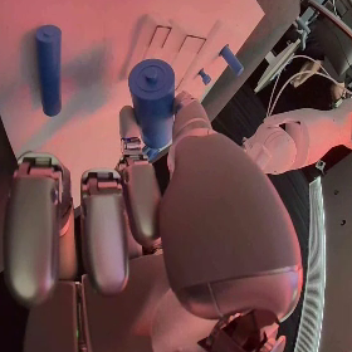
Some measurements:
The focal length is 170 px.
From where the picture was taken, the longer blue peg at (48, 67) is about 6.8 centimeters away.
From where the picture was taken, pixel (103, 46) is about 10.2 centimeters away.
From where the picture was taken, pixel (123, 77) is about 14.6 centimeters away.
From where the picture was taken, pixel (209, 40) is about 19.6 centimeters away.
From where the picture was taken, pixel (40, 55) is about 6.2 centimeters away.
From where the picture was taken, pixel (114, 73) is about 13.3 centimeters away.
